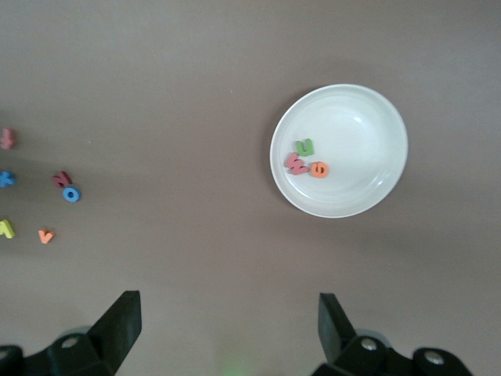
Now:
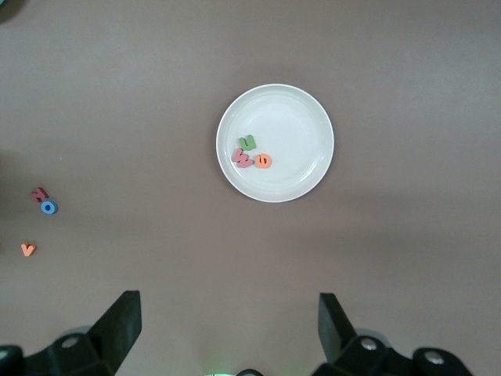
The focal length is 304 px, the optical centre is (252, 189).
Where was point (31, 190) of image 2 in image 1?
[53, 174]
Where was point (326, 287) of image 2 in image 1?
[364, 308]
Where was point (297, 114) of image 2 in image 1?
[367, 122]
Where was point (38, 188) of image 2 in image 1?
[61, 172]
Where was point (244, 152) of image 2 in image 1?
[299, 157]
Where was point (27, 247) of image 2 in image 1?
[45, 234]
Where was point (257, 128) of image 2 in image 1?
[319, 132]
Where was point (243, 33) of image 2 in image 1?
[318, 18]
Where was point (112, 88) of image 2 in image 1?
[155, 68]
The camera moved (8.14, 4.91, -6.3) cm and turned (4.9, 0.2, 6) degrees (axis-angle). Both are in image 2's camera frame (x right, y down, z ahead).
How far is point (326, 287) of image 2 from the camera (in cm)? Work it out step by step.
In image 1: (364, 308)
Lens distortion: small
With the camera's turn undone = (364, 308) rotated by (-4.9, -0.2, -6) degrees = (381, 326)
Disparity in x = 381 - 326 = 55 px
Pixels from centre = 381 - 252 = 129 px
Depth = (focal length * move right - pixels from centre * move ahead) / disparity = (304 * 8.14 - 129 * (-6.3)) / 55 = (2474.56 - (-812.7)) / 55 = 3287.26 / 55 = 59.8 cm
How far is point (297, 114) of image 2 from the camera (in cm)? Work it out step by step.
In image 1: (367, 122)
Lens distortion: small
With the camera's turn undone = (367, 122) rotated by (-4.9, -0.2, -6) degrees = (358, 138)
Disparity in x = 358 - 297 = 61 px
Pixels from centre = 358 - 252 = 106 px
Depth = (focal length * move right - pixels from centre * move ahead) / disparity = (304 * 8.14 - 106 * (-6.3)) / 61 = (2474.56 - (-667.8)) / 61 = 3142.36 / 61 = 51.5 cm
